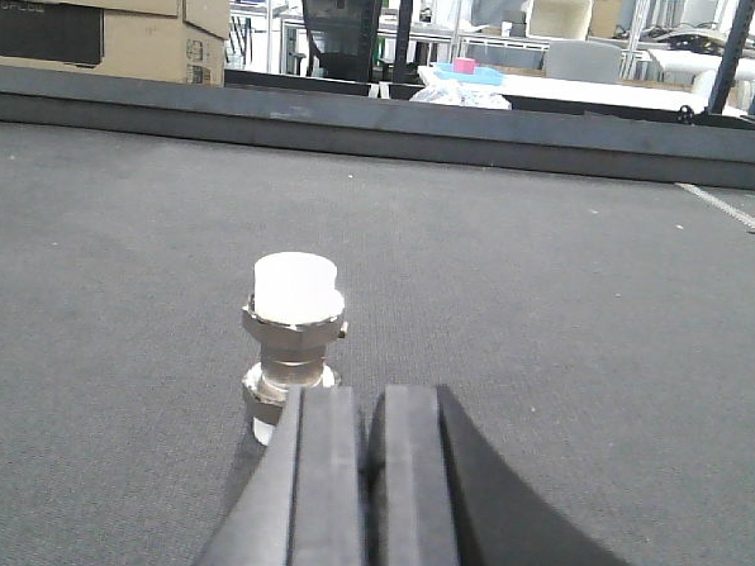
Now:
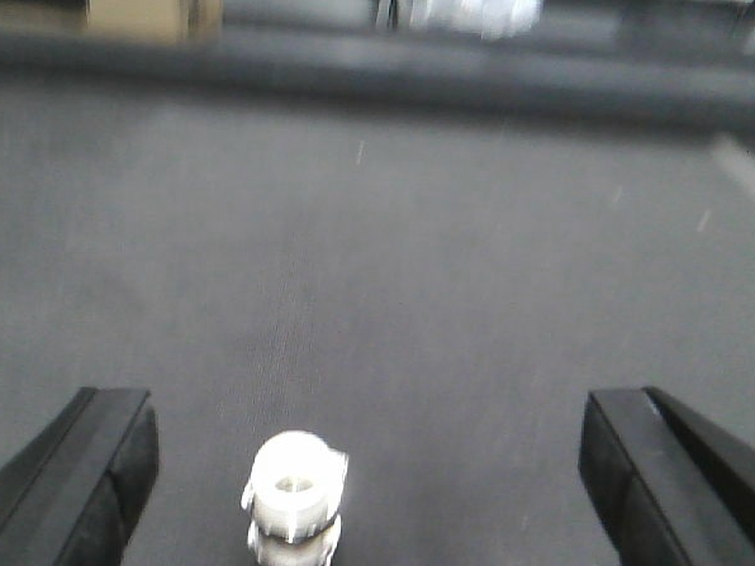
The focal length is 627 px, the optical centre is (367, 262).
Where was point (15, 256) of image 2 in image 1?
[12, 222]
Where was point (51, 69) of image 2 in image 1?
[60, 107]
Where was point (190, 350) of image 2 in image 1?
[184, 286]
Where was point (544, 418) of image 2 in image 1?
[544, 342]
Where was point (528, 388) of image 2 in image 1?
[527, 322]
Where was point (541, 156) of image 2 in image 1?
[522, 185]
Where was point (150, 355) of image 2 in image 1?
[143, 288]
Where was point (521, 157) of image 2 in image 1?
[503, 184]
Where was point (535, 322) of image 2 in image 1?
[528, 281]
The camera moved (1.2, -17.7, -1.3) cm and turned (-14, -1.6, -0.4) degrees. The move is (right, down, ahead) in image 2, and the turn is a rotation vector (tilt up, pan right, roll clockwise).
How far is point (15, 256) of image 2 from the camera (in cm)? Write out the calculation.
In image 1: (12, 222)
Lens distortion: small
With the camera's turn undone = (12, 222) rotated by (14, 1.6, 0.4) degrees = (20, 62)
Shift in y = 62 - 256 = -194 px
Pixels from centre = 62 - 262 = -200 px
Depth = (focal length * move down - pixels from centre * move ahead) / shift = (627 * (-17.7) - (-200) * (-1.3)) / (-194) = (-11097.9 - 260) / (-194) = -11357.9 / (-194) = 58.5 cm
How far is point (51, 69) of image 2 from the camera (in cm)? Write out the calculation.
In image 1: (60, 107)
Lens distortion: small
With the camera's turn undone = (60, 107) rotated by (14, 1.6, 0.4) degrees = (55, -69)
Shift in y = -69 - 69 = -138 px
Pixels from centre = -69 - 262 = -331 px
Depth = (focal length * move down - pixels from centre * move ahead) / shift = (627 * (-17.7) - (-331) * (-1.3)) / (-138) = (-11097.9 - 430.3) / (-138) = -11528.2 / (-138) = 83.5 cm
